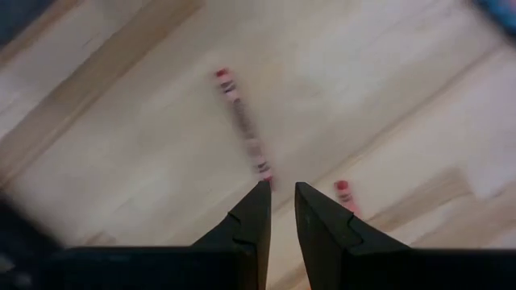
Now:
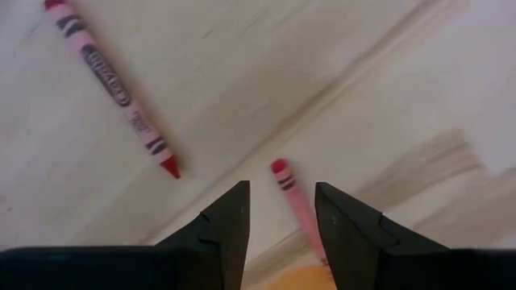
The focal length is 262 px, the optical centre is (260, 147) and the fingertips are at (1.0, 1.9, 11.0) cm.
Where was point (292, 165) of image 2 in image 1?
[350, 185]
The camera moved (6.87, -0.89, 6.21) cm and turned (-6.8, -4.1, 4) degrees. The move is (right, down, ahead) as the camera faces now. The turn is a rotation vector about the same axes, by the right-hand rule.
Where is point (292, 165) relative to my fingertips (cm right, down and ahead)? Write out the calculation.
Match in image 1: (350, 185)
Lens distortion: small
With the camera's turn undone = (350, 185) rotated by (6.8, 4.1, -4) degrees = (372, 147)
Parallax in x = 372 - 292 = 80 px
Pixels from centre = 372 - 260 = 112 px
Depth = (focal length × move right - pixels from centre × move ahead) / parallax = (262 × 6.87 - 112 × 6.21) / 80 = (1799.94 - 695.52) / 80 = 1104.42 / 80 = 13.8 cm
Right of the camera = (x - centre x) × depth / focal length = (292 - 260) × 13.8 / 262 = 1.7 cm
Down from the camera = (y - centre y) × depth / focal length = (165 - 147) × 13.8 / 262 = 0.9 cm
From the fingertips = (right, down, depth) - fingertips = (1.7, 0.9, 13.8) - (1.0, 1.9, 11.0) = (0.7, -1.0, 2.8) cm
Between the fingers? no
